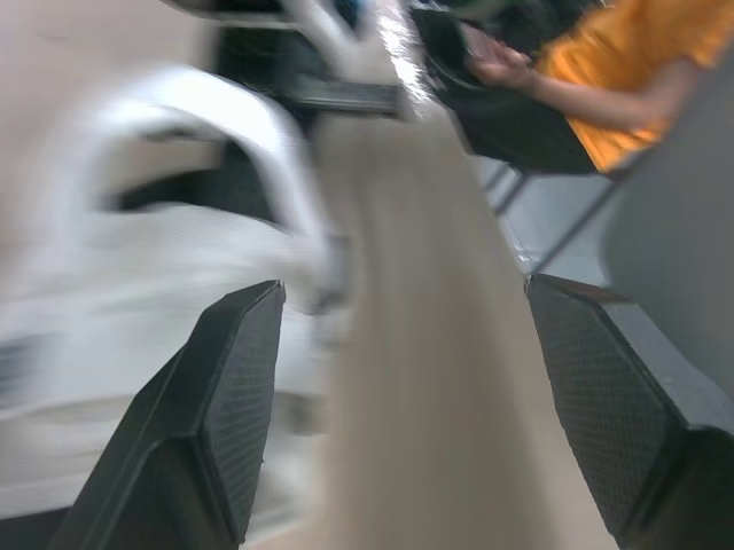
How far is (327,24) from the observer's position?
17.9 cm

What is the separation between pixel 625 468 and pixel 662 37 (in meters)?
1.20

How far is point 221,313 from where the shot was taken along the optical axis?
0.253 ft

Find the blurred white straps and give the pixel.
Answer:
(149,252)

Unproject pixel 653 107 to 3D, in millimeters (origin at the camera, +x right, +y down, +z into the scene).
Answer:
(616, -359, 976)

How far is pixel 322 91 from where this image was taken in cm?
18.6

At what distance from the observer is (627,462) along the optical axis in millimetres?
65

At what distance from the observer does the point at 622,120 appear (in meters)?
0.99

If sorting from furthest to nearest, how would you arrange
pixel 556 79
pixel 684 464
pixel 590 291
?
pixel 556 79
pixel 590 291
pixel 684 464

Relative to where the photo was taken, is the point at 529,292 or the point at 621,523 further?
the point at 529,292

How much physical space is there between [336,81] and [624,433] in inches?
6.68

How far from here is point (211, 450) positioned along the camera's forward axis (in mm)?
60

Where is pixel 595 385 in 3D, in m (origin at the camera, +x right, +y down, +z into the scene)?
(0.036, 0.018, 0.073)

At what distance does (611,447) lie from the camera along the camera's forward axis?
0.226 ft

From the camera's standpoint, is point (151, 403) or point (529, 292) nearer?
point (151, 403)

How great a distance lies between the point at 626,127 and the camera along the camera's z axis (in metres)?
1.00
